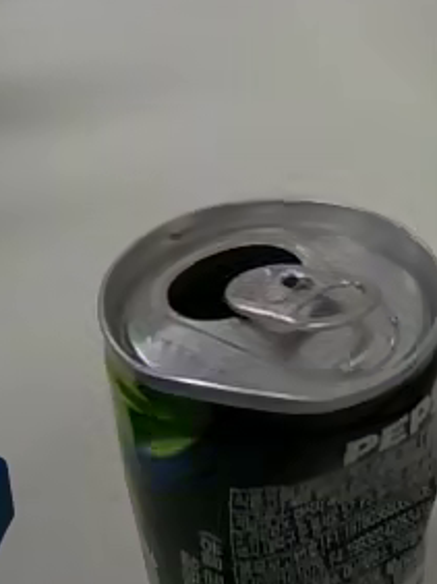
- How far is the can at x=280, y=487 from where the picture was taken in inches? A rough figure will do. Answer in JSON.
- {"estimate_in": 4}
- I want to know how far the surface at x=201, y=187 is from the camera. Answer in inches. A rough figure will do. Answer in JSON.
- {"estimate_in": 15}
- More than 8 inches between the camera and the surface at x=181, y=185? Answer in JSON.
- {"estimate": true}
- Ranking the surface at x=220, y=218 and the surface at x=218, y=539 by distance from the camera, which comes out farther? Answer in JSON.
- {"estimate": "surface at x=220, y=218"}
